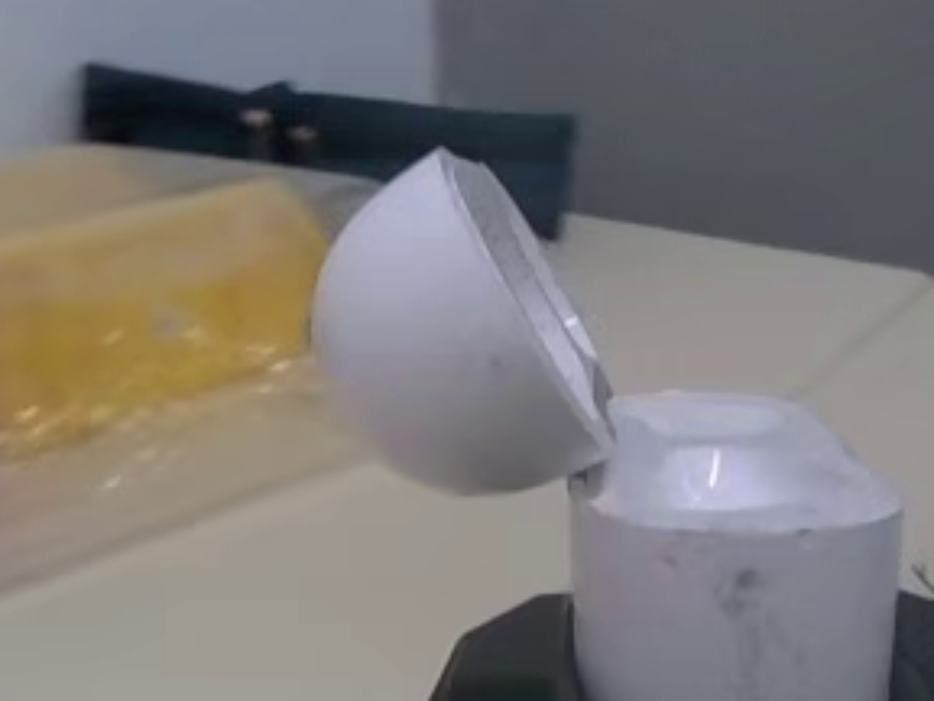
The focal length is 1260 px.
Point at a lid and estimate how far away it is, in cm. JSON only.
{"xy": [455, 352], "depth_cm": 7.2}
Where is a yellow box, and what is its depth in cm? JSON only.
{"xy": [50, 293], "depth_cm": 44.8}
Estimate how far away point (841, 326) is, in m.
0.649
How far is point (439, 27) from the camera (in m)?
0.894
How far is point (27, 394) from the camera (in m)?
0.431
